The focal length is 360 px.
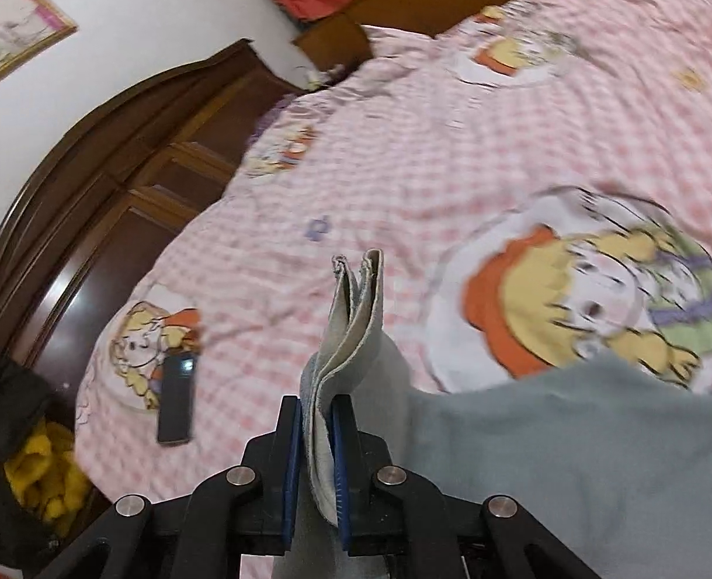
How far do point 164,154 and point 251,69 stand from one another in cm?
78.8

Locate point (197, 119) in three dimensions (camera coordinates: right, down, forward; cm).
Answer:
(-60.7, -68.7, 121.3)

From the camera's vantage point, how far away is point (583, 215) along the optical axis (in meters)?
0.33

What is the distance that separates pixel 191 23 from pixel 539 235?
1915 millimetres

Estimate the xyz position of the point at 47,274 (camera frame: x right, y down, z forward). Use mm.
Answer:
(-874, -61, 751)

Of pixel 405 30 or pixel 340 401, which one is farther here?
pixel 405 30

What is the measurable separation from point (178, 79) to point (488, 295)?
1.51m

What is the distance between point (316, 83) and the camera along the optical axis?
1571mm

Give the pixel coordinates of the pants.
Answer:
[353, 319]

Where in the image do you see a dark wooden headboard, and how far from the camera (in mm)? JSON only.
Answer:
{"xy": [132, 167], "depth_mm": 1021}

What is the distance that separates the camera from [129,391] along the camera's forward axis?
53.9 cm

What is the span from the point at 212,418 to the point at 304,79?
69.33 inches

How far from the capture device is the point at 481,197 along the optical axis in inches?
16.83

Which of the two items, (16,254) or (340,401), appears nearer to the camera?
(340,401)

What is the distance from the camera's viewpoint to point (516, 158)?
1.384 feet

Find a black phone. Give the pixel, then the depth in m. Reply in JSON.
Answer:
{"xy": [176, 398], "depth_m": 0.519}

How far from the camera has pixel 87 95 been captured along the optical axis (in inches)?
35.86

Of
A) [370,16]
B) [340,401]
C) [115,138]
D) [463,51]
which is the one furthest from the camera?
[370,16]

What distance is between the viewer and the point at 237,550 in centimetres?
6.0

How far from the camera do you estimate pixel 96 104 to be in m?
0.94

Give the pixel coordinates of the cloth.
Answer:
(610, 482)
